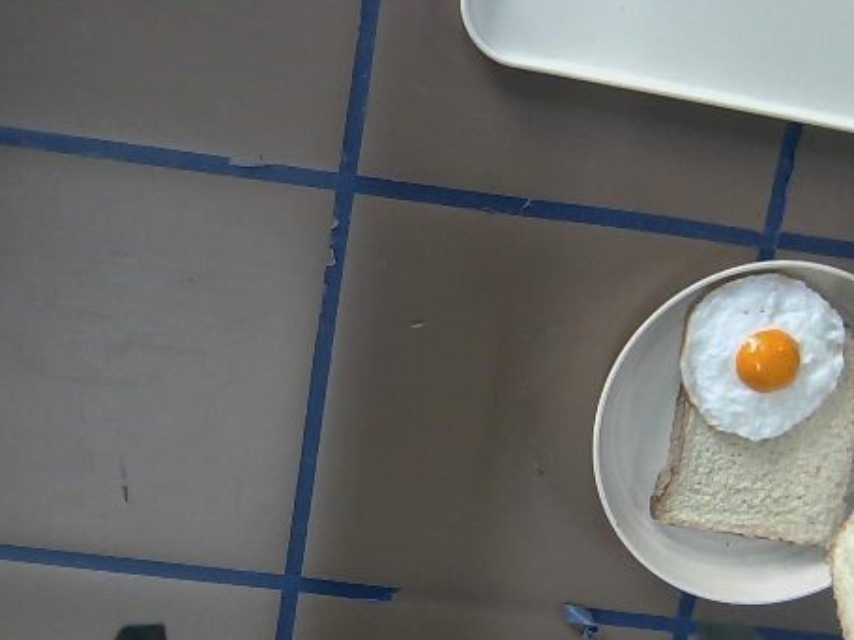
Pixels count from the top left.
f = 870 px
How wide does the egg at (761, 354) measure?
9.1 cm
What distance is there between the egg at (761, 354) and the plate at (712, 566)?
13.4 cm
